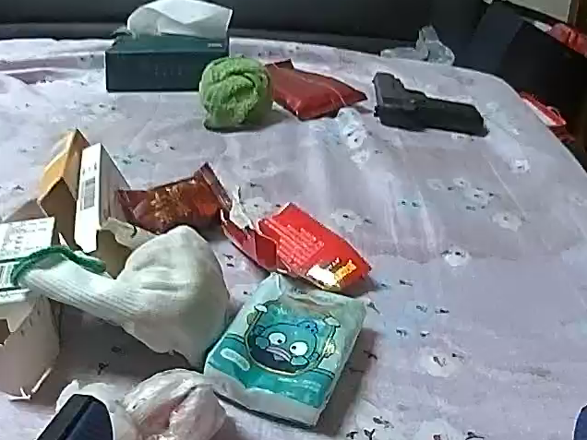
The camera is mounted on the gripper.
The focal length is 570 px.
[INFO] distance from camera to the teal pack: 24.5 cm
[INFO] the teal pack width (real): 5.4 cm
